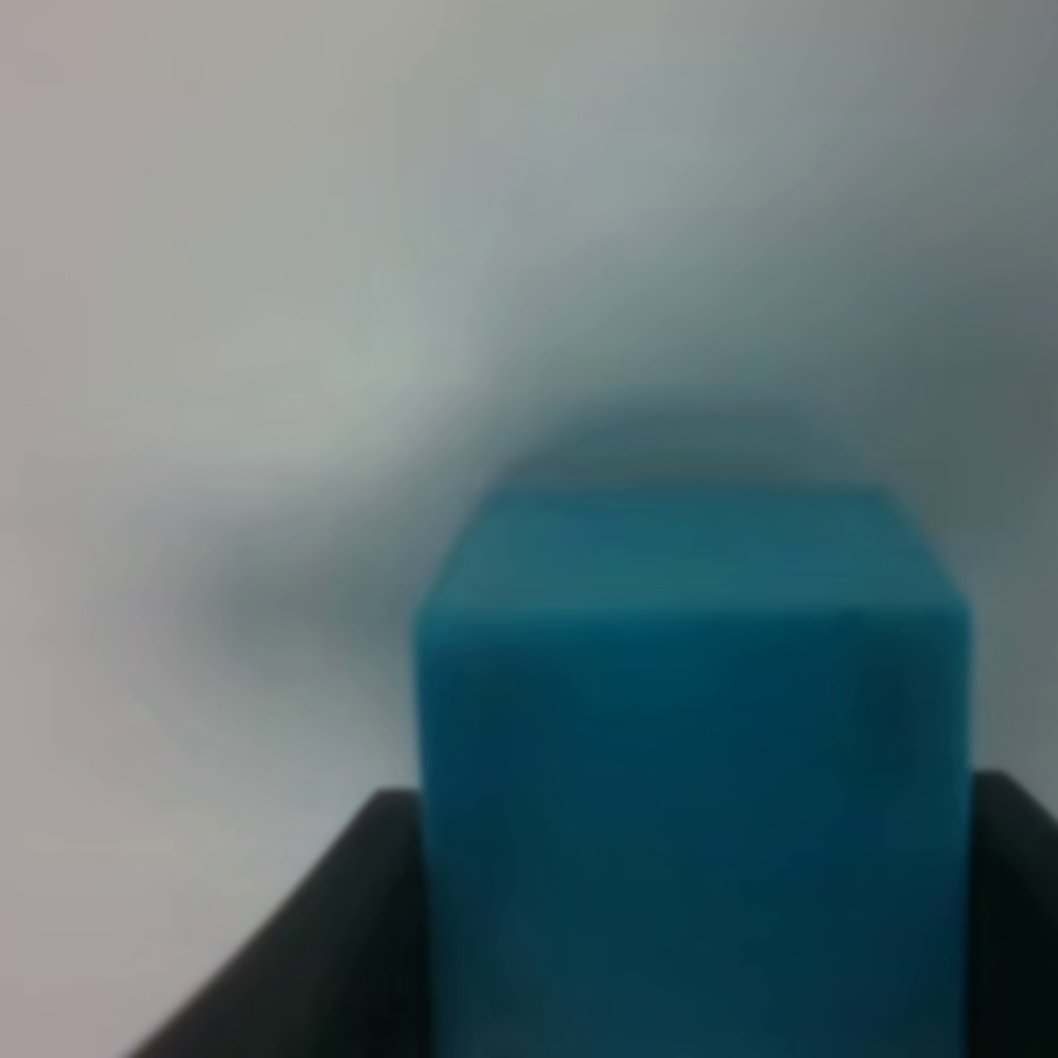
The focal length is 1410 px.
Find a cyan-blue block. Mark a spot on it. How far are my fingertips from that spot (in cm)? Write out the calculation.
Where the fingertips would meet: pixel (674, 866), depth ≈ 12.0 cm
Cyan-blue block: pixel (695, 693), depth ≈ 10.3 cm
Forward = object depth − fingertip depth = 10.3 − 12.0 = -1.7 cm
Right of the fingertips ≈ 0.1 cm
Down from the fingertips ≈ -1.7 cm
Total distance = √(forward² + right² + down²) = √((-1.7)² + 0.1² + (-1.7)²) = 2.4 cm
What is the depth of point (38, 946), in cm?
15.6
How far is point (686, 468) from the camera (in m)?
0.143
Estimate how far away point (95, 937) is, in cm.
15.6
